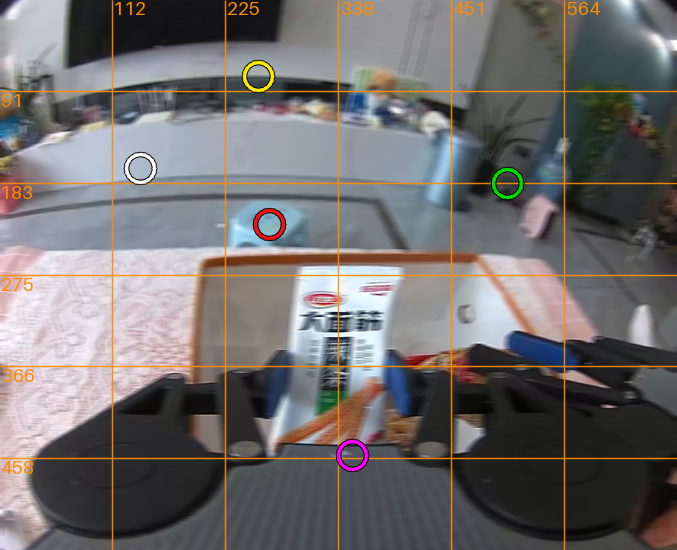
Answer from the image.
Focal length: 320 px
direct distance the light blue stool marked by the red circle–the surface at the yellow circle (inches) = 40.8
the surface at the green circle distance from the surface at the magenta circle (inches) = 99.8
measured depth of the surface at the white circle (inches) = 50.8
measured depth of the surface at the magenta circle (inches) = 2.4
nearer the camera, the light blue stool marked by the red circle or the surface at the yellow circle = light blue stool marked by the red circle
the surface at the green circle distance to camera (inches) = 82.6
